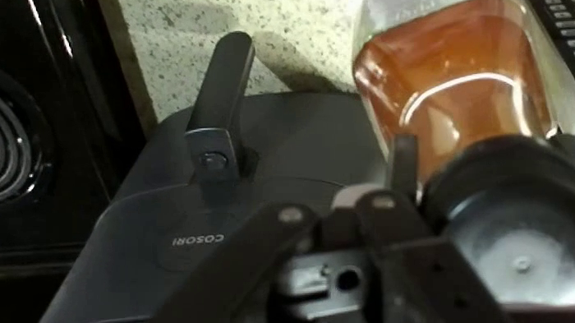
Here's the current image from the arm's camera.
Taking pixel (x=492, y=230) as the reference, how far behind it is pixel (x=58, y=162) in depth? 48.9 centimeters.
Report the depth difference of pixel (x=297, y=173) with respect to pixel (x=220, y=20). -9.9 centimeters.
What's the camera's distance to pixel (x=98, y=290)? 41.7 centimeters.
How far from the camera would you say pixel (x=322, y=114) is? 53.9 centimeters.
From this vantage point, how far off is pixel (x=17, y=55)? 55.8 centimeters.
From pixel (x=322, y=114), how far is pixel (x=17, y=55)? 26.8 centimeters.
